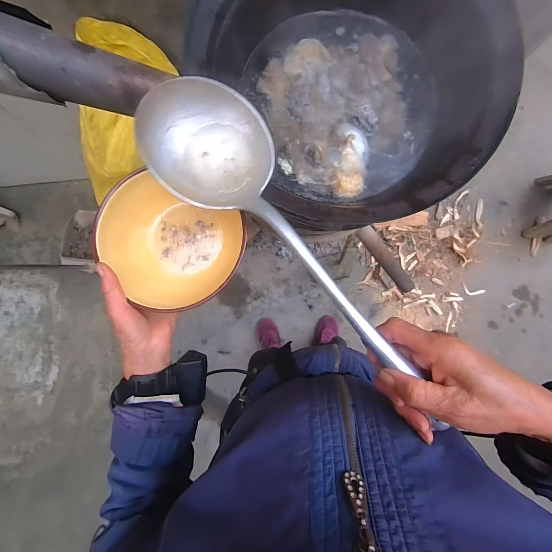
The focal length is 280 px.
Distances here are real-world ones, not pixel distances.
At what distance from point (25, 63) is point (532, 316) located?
1702 mm

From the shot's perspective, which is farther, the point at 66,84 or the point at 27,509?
the point at 27,509

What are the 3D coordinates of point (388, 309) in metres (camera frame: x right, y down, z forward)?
(0.507, 0.150, 1.247)

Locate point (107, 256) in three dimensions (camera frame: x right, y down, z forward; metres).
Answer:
(-0.205, -0.024, 0.338)

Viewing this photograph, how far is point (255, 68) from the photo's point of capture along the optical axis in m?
0.455

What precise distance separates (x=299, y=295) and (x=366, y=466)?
3.302 ft

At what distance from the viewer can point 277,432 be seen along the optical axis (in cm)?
23.0

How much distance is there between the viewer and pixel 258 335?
3.853ft

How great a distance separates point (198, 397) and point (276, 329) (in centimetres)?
86.4

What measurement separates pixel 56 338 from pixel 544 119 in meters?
2.533

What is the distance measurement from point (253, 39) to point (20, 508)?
6.520ft

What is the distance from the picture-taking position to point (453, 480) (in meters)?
0.188

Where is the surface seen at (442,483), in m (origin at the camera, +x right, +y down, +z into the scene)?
(0.112, 0.140, 0.187)

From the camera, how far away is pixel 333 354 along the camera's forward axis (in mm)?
402

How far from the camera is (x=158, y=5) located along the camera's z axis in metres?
0.588

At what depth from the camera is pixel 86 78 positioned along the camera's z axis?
0.297 metres

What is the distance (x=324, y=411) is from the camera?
245 millimetres

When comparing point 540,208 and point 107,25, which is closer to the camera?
point 107,25

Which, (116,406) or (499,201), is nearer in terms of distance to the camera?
(116,406)

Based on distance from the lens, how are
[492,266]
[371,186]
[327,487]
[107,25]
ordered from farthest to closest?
[492,266], [107,25], [371,186], [327,487]

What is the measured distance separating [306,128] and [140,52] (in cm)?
52.2

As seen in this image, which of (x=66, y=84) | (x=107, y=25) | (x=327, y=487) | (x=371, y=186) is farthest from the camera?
(x=107, y=25)

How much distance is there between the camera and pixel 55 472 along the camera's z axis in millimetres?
1277
